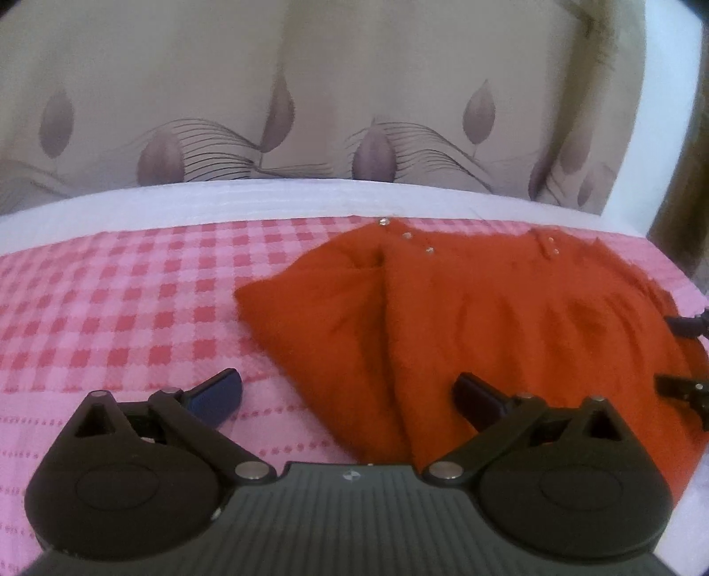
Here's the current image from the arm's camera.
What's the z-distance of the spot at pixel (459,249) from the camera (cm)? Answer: Around 26.1 cm.
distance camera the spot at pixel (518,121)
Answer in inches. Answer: The camera is 14.6 in from the spot at pixel (518,121).
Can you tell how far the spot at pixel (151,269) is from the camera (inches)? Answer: Maybe 7.8 in.
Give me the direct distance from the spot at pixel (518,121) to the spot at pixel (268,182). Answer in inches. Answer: About 13.5 in.
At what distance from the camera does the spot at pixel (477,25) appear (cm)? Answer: The spot at pixel (477,25) sits about 27.0 cm away.
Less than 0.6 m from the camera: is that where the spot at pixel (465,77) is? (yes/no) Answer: Yes
